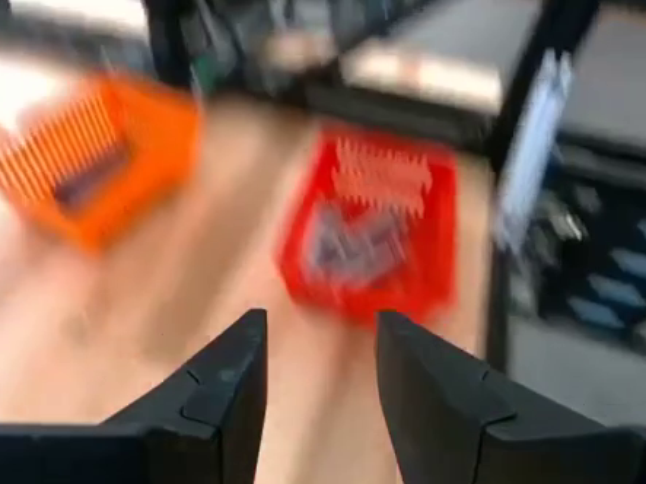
Along the optical axis, pixel (x=270, y=110) is offset behind pixel (x=414, y=403) by 425 mm.
Pixel (x=133, y=381) has a depth from the camera of 297 mm.
Measured in 3D, the distance from pixel (x=414, y=403) to pixel (x=133, y=381) is 264 mm.
The vector from pixel (x=171, y=233) to pixel (x=397, y=168) has a length of 195 mm.
Measured from the camera, the farther of pixel (x=254, y=366) and pixel (x=171, y=233) is pixel (x=171, y=233).
Measured point to point, pixel (x=270, y=110) and pixel (x=130, y=168) are 163 mm apart.
In this image, the depth of pixel (x=397, y=168) is roughly 397 mm.
The distance between the camera and pixel (x=130, y=168) comes out to 426 mm.
